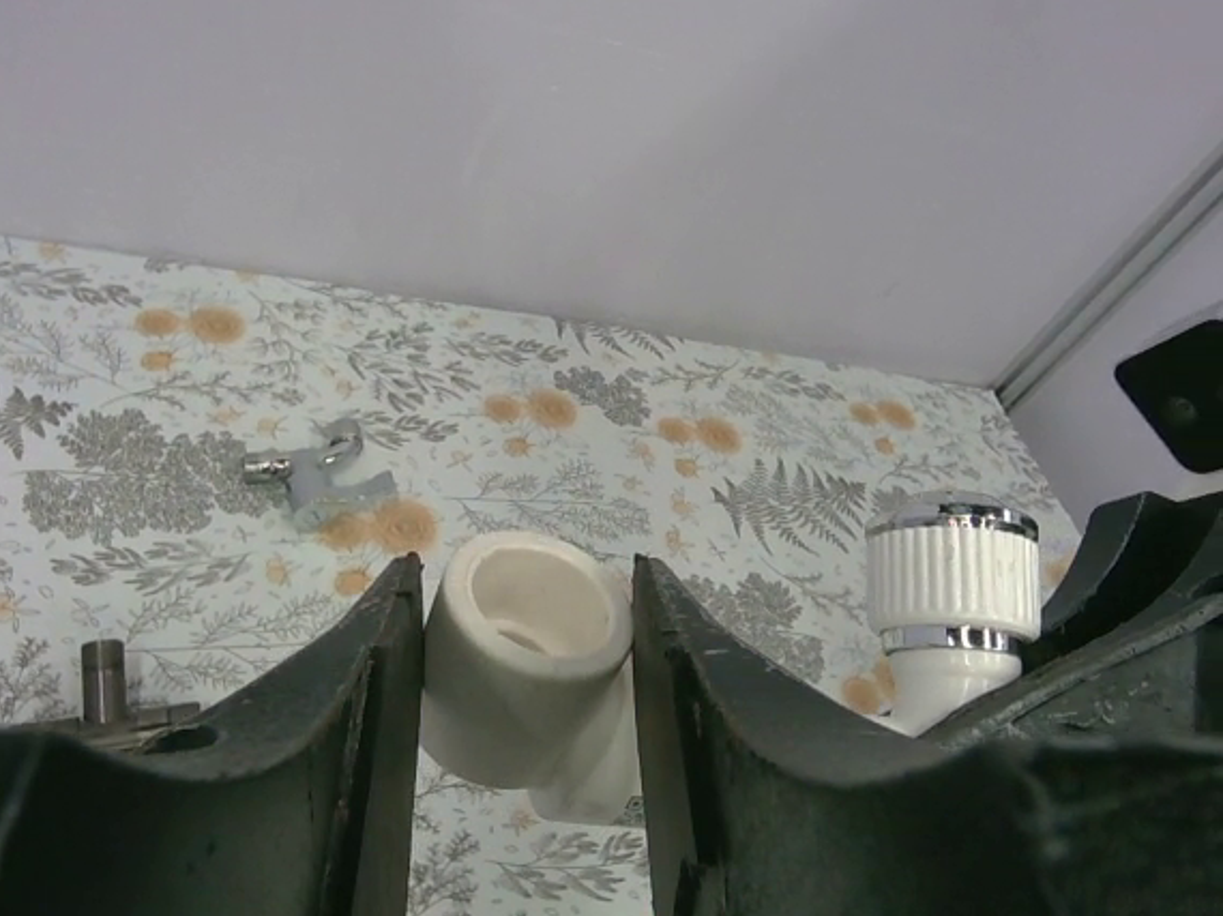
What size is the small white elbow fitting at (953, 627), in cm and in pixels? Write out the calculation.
Actual span: about 4.8 cm
Endpoints: (953, 494), (953, 711)
Span in pixels = 711 - 494 = 217 px
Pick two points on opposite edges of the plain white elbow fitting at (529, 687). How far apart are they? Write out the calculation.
Actual span: about 4.4 cm
Endpoints: (529, 535), (529, 788)
Span in pixels = 788 - 535 = 253 px
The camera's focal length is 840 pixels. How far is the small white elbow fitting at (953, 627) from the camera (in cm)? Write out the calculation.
Depth = focal length * actual span / span in pixels = 840 * 4.8 / 217 = 18.6 cm
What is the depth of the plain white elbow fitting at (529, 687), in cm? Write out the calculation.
Depth = focal length * actual span / span in pixels = 840 * 4.4 / 253 = 14.6 cm
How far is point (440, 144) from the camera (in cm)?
61.5
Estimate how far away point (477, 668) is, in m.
0.131
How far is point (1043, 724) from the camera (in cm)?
17.2
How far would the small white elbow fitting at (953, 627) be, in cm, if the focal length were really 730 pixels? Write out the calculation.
Depth = focal length * actual span / span in pixels = 730 * 4.8 / 217 = 16.1 cm
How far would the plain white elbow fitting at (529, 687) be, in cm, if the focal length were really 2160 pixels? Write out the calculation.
Depth = focal length * actual span / span in pixels = 2160 * 4.4 / 253 = 37.6 cm
